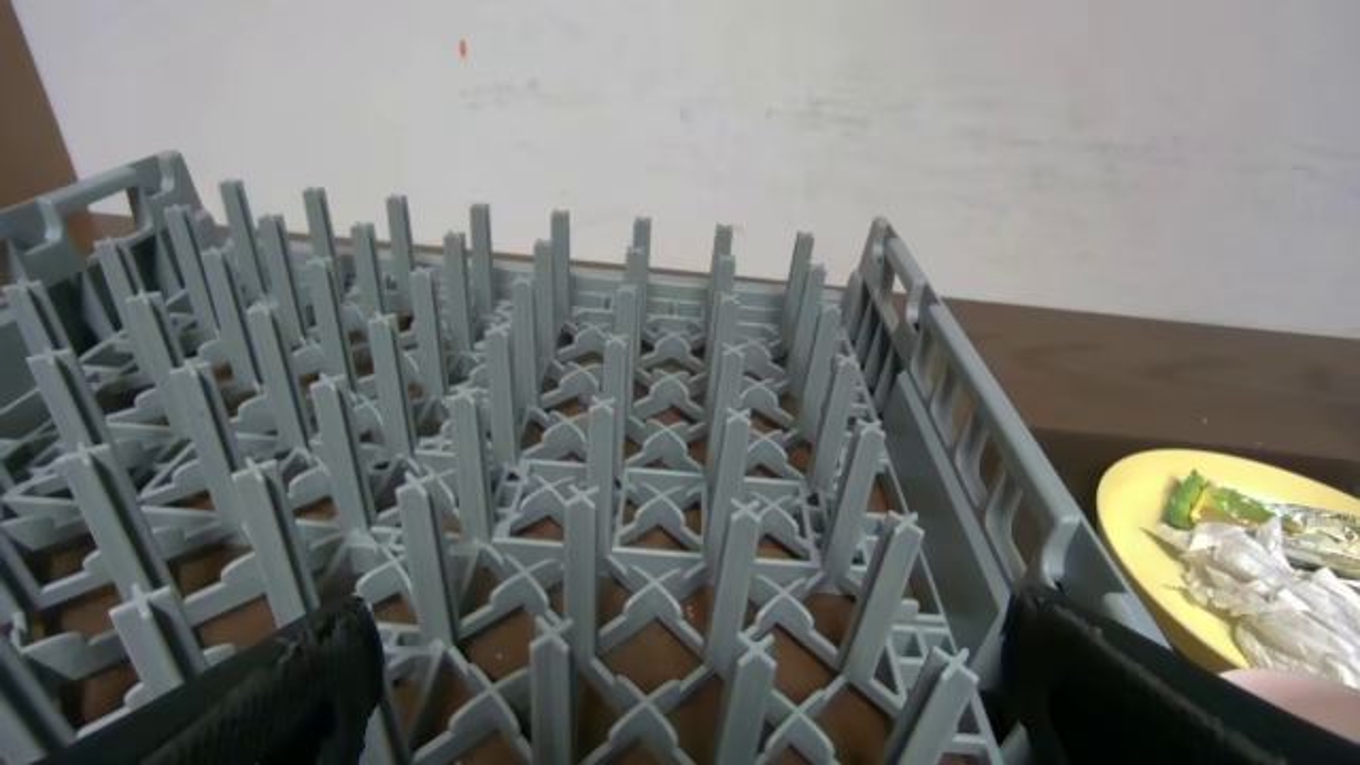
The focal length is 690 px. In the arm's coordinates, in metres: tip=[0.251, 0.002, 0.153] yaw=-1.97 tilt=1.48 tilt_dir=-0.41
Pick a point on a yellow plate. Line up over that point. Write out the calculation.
Yellow plate: at (1140, 481)
Going straight down, the gripper lands: below the image
Error right in the image ≈ 0.274 m
Error up in the image ≈ 0.237 m
Image right, in the arm's axes = (cos(yaw), sin(yaw)) = (cos(-1.97), sin(-1.97)) = (-0.389, -0.921)
Image up, in the arm's axes = (-sin(yaw), cos(yaw)) = (0.921, -0.389)
Move = error right × image right + error up × image up = 0.274 × (-0.389, -0.921) + 0.237 × (0.921, -0.389) = (0.112, -0.345) m
Goal = tip + move = (0.251, 0.002) + (0.112, -0.345) = (0.363, -0.343) m
Length of the move = √(0.112² + (-0.345)²) = 0.363 m
Lined up before moving (within 0.02 m)? 0.363 ≥ 0.02, so no
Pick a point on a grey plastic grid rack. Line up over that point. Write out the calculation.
Grey plastic grid rack: at (664, 487)
Going straight down, the gripper lands: below the image
Error right in the image ≈ 0.007 m
Error up in the image ≈ 0.208 m
Image right, in the arm's axes = (cos(yaw), sin(yaw)) = (cos(-1.97), sin(-1.97)) = (-0.389, -0.921)
Image up, in the arm's axes = (-sin(yaw), cos(yaw)) = (0.921, -0.389)
Move = error right × image right + error up × image up = 0.007 × (-0.389, -0.921) + 0.208 × (0.921, -0.389) = (0.189, -0.087) m
Goal = tip + move = (0.251, 0.002) + (0.189, -0.087) = (0.440, -0.085) m
Length of the move = √(0.189² + (-0.087)²) = 0.208 m
Lined up before moving (within 0.02 m)? 0.208 ≥ 0.02, so no
